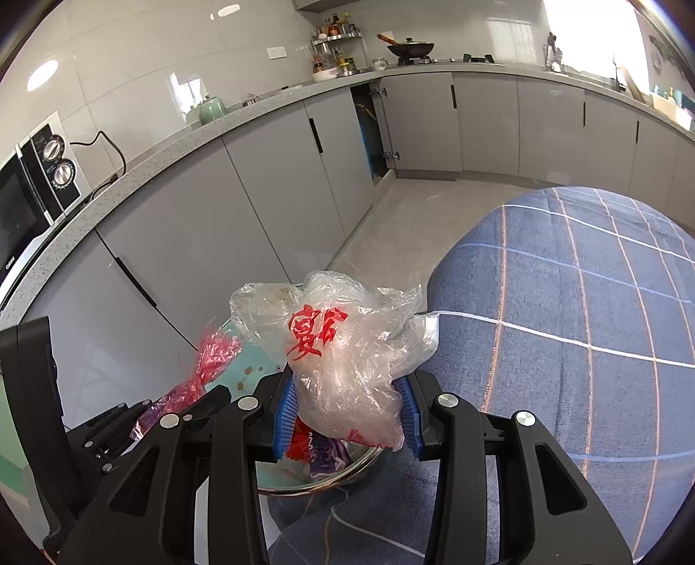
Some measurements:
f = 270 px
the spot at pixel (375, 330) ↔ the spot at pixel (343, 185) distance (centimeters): 110.8
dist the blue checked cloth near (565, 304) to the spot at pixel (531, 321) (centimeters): 4.5
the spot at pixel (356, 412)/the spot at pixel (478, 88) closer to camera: spot at pixel (356, 412)
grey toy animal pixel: not in frame
